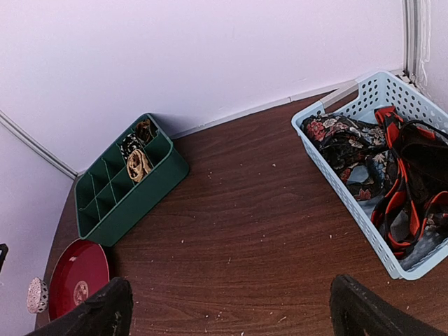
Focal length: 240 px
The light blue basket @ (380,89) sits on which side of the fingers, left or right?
Relative to the end effector, the light blue basket @ (380,89) falls on the right.
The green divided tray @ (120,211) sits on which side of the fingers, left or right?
Relative to the end effector, the green divided tray @ (120,211) falls on the left.
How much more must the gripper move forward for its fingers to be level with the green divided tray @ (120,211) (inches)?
Along where the gripper points, the separation between its tips and the green divided tray @ (120,211) is 12.6 in.
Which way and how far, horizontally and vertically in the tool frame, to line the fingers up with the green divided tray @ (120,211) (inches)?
To line the gripper up with the green divided tray @ (120,211) in its own frame, it should move 8.8 in to the left and 7.2 in down.
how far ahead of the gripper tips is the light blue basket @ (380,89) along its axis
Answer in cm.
The approach depth from the fingertips to the light blue basket @ (380,89) is about 32.8 cm.
